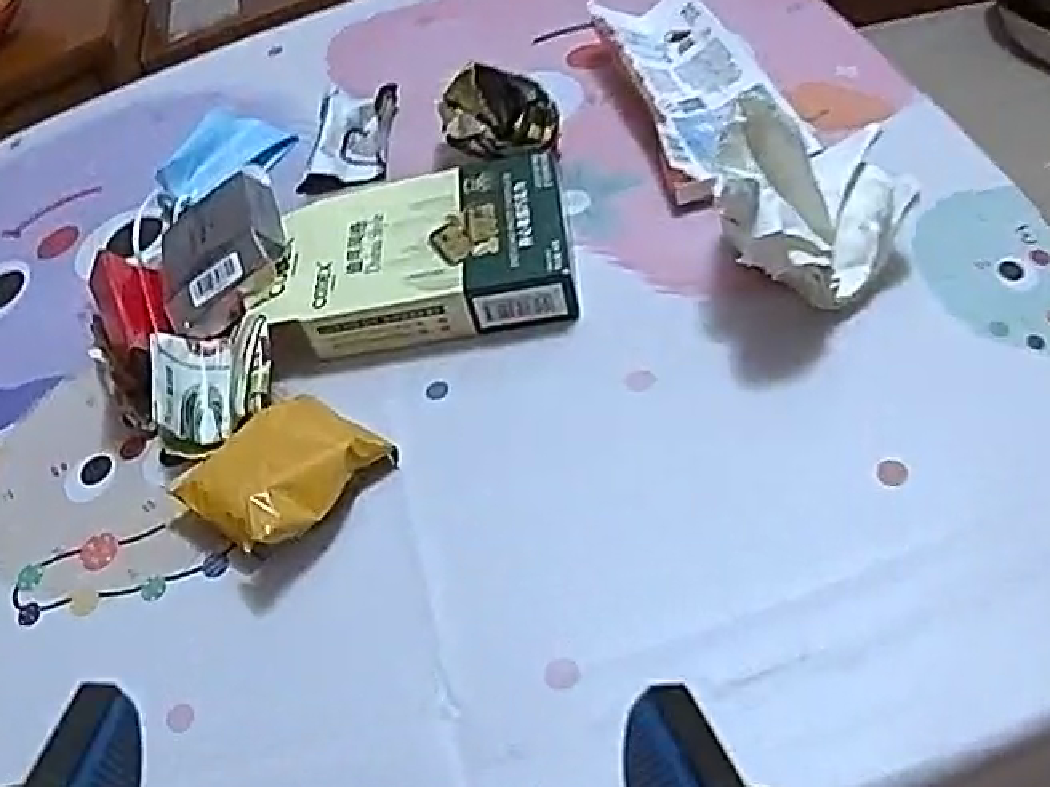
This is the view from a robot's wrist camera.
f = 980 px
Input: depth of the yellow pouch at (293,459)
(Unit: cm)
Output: 40.0
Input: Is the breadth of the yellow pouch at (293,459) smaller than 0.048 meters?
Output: no
